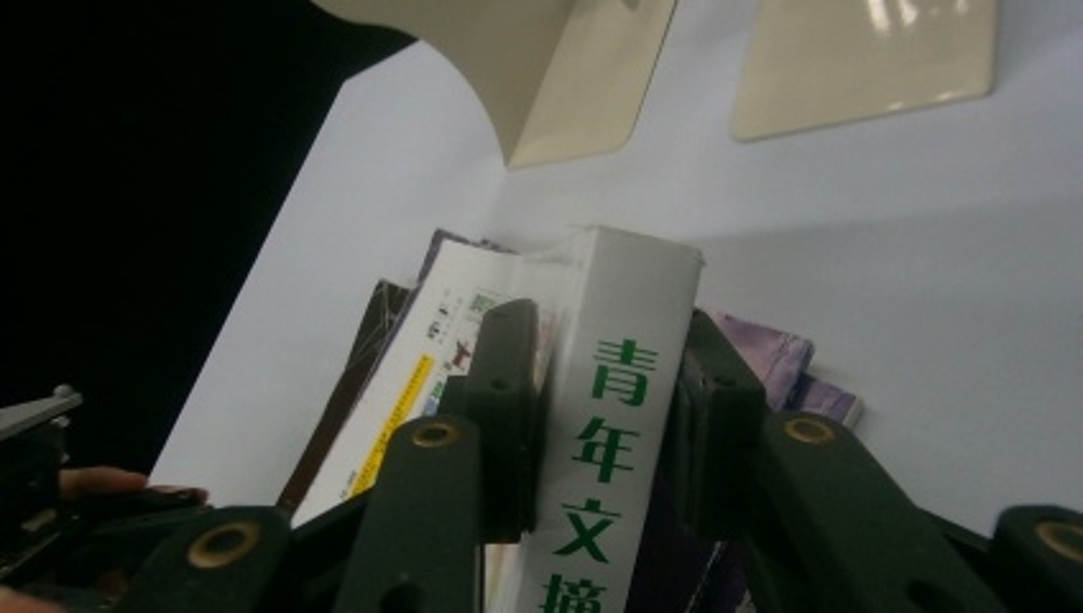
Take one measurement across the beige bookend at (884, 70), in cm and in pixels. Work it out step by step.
True size ≈ 8.7 cm
Opposite edges: (744, 70), (992, 70)
Size in the image = 992 - 744 = 248 px
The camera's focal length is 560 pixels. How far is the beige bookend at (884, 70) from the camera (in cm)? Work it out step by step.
Distance = focal length · true size / size in the image = 560 · 8.7 / 248 = 19.6 cm
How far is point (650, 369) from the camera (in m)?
0.082
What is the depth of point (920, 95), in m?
0.181
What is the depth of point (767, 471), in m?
0.067
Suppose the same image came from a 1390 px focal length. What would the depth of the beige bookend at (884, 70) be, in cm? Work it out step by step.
Distance = focal length · true size / size in the image = 1390 · 8.7 / 248 = 48.8 cm
